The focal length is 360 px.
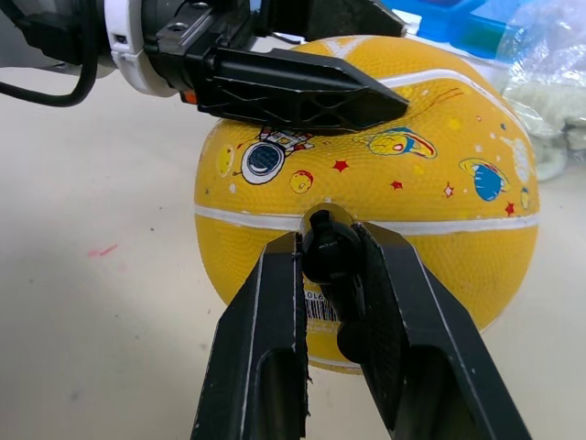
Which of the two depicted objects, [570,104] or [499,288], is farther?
[570,104]

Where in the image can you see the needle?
(330, 246)

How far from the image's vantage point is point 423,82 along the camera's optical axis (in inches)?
5.44

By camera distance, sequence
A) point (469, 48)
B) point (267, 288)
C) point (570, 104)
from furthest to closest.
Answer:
point (469, 48) > point (570, 104) > point (267, 288)

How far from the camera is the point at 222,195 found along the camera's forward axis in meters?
0.140

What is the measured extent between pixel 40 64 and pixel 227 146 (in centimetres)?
9.5

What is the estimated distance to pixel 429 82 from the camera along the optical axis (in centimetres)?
13.8

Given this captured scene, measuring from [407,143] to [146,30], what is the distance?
4.44 inches

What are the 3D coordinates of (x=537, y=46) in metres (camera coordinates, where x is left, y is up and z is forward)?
(-0.235, 0.165, 0.345)

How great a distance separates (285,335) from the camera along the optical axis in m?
0.061

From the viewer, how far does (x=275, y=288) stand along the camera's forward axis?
70 millimetres

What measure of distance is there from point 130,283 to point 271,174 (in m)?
0.178

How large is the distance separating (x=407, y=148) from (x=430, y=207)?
2.3cm

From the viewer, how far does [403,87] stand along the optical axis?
13.7cm

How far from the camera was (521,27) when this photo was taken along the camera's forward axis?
1.175ft

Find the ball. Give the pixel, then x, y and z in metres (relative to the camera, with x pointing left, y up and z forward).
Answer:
[439, 210], at (-0.048, 0.002, 0.119)

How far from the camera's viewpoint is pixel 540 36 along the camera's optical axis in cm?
34.4

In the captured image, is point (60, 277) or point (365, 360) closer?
point (365, 360)

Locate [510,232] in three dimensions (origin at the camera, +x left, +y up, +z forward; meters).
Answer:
(-0.076, -0.006, 0.125)
